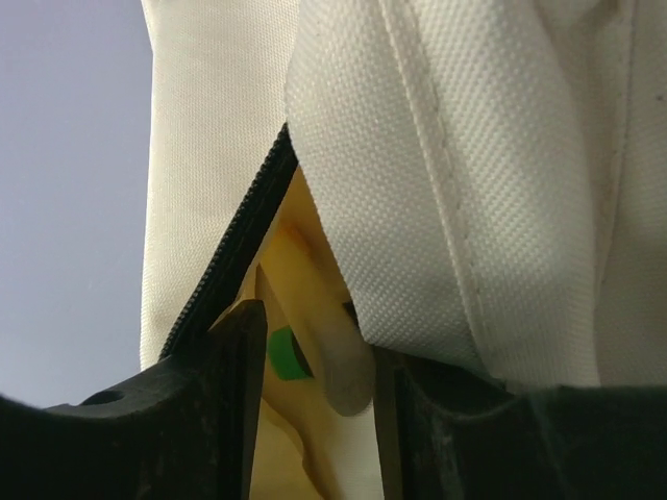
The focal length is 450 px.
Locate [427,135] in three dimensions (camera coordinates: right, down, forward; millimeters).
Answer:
(18, -21, 84)

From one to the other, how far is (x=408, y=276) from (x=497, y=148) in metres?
0.031

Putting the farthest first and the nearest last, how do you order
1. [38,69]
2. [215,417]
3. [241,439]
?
[38,69], [241,439], [215,417]

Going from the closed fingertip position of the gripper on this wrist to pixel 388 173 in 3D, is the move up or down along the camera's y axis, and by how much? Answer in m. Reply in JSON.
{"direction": "up", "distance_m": 0.035}

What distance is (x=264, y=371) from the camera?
0.142m

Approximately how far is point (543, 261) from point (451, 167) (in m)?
0.025

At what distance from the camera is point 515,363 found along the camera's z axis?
0.307ft

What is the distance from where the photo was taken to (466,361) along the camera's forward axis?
0.099 metres

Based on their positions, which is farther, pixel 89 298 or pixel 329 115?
pixel 89 298

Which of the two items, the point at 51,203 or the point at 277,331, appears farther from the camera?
the point at 51,203

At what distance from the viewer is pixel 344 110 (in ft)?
0.291

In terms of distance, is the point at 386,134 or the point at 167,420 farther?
the point at 386,134

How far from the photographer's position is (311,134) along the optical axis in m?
0.094

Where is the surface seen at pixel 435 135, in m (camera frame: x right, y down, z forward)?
(0.019, -0.021, 0.084)

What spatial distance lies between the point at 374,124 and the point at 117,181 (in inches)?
25.58

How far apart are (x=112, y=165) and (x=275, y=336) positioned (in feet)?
1.945

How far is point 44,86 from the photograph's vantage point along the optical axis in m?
0.596

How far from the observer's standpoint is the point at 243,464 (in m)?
0.106

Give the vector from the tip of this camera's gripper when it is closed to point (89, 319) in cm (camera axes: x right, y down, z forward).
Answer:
(-35.2, 8.1, 50.6)

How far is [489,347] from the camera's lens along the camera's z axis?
0.094 meters

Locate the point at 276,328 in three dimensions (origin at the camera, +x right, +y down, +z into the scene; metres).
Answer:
(-0.019, 0.026, 0.152)

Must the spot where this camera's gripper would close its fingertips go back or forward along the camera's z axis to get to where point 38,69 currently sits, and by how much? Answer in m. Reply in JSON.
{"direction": "forward", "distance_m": 0.442}

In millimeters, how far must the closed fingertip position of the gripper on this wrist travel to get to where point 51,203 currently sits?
610

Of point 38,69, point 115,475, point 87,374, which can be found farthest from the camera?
point 87,374

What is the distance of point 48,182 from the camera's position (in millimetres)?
612

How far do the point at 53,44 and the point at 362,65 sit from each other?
0.679 meters

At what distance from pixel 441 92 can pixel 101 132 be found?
0.665 metres
